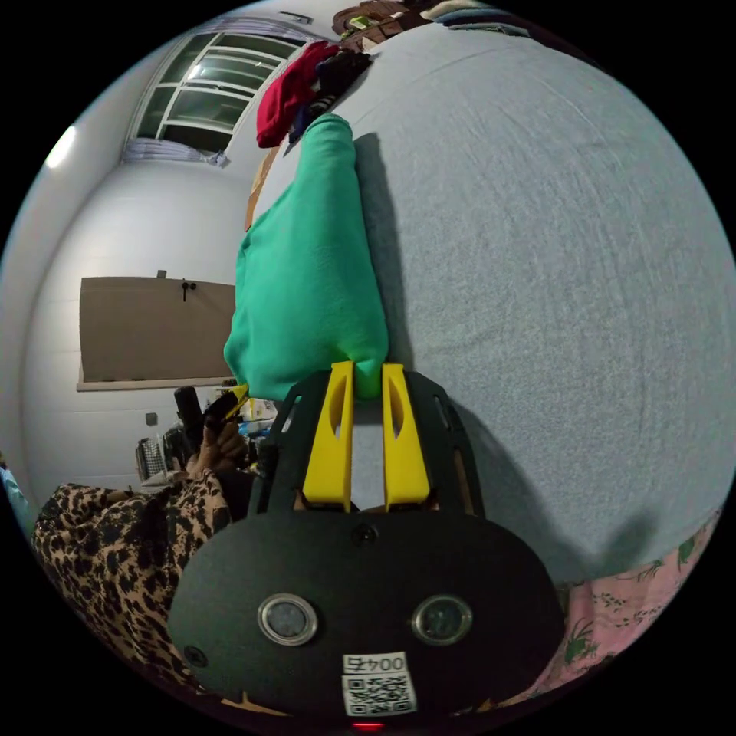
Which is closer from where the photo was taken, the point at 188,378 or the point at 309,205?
the point at 309,205

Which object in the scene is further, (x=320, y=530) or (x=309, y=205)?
(x=309, y=205)

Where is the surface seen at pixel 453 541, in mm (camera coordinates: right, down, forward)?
(21, 43, 43)

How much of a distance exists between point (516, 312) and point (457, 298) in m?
0.04

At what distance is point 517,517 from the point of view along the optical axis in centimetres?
11.0

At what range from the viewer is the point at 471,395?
0.14 metres

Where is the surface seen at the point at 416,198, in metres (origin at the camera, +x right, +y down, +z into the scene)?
(0.043, -0.162, 0.157)

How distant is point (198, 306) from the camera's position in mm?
1408

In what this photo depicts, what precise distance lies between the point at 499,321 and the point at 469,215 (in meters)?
0.09

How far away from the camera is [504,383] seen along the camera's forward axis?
0.404 feet

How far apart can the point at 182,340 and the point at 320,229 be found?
2007 millimetres

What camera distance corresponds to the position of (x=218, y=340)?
5.390ft

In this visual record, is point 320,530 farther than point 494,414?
No

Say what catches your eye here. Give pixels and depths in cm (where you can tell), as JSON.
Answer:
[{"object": "bed", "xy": [552, 268]}, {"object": "sweatshirt", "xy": [307, 284], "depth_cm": 16.6}, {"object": "pink patterned sheet", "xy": [613, 613]}]

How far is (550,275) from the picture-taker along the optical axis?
3.79 inches

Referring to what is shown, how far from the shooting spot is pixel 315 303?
164 millimetres

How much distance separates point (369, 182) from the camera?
0.20 metres

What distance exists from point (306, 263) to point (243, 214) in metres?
3.08
